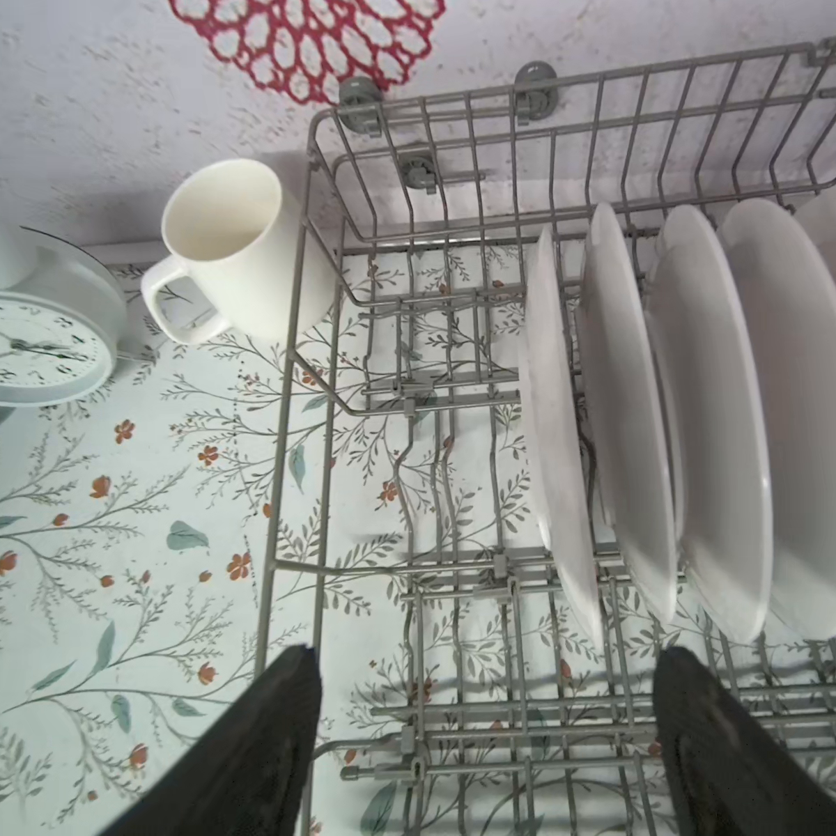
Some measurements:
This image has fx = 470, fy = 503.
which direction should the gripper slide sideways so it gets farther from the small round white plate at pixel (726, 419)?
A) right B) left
B)

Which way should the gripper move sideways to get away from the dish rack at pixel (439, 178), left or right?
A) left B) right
B)

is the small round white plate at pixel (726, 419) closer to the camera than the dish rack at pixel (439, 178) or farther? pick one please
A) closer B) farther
A)

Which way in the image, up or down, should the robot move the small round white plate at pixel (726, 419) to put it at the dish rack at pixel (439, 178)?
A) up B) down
A)

